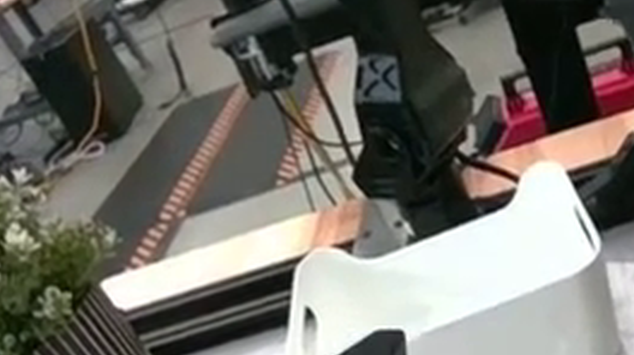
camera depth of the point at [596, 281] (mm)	415
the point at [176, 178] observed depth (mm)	3498
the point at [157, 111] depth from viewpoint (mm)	4467
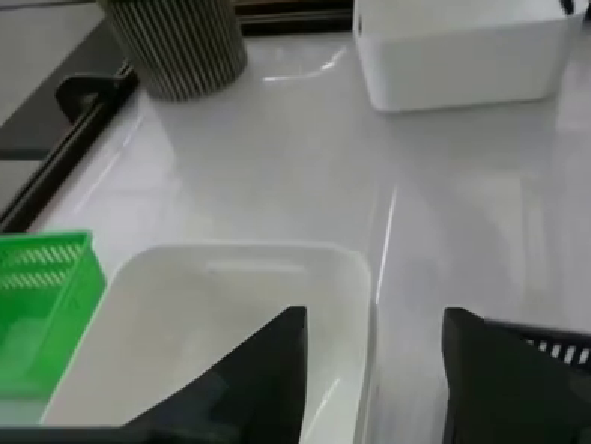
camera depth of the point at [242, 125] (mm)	513
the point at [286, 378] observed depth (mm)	77
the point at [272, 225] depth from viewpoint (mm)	412
